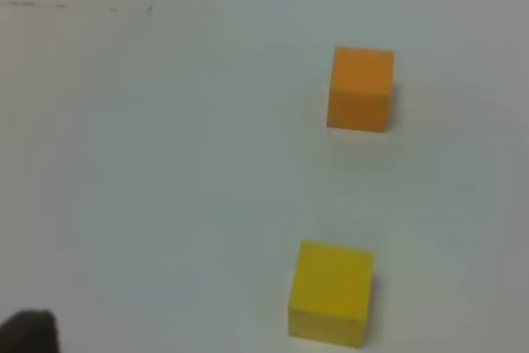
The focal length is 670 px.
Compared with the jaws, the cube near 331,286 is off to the right.
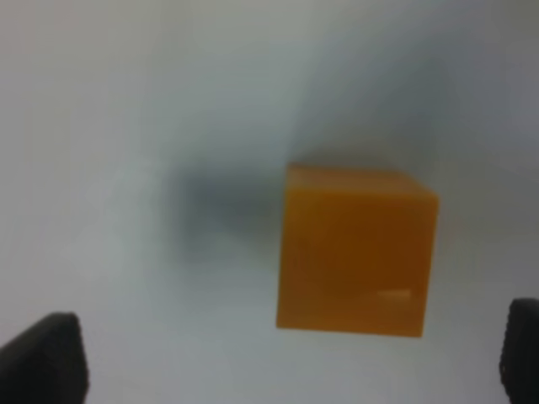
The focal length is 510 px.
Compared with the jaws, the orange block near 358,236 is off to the right.
